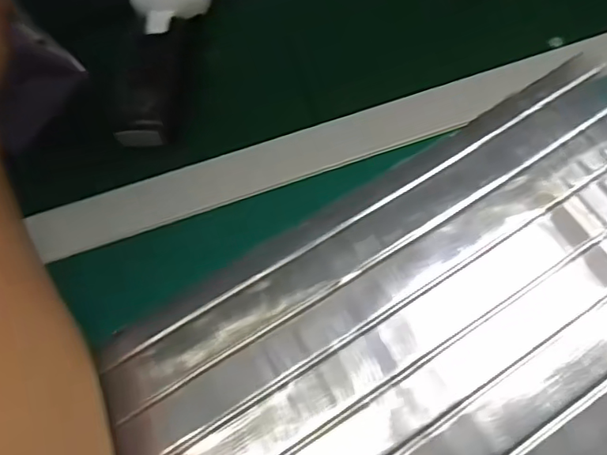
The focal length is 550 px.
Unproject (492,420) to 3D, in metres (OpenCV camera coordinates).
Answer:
(0.079, 0.080, 0.227)

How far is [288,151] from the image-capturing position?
479mm

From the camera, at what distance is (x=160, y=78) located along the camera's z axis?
1.452 ft

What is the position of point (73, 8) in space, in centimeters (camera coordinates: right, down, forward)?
(-21.5, -21.1, 55.4)

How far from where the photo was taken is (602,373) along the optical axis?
0.742 feet

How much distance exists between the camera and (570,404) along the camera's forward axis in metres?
0.224

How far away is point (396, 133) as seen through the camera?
1.671ft

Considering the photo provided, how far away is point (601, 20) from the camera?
1.810 feet

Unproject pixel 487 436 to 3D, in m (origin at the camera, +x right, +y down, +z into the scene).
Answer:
(0.076, 0.086, 0.224)

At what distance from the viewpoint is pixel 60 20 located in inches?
21.57

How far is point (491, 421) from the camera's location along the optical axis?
0.227 m

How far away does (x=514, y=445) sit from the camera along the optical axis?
0.222 meters
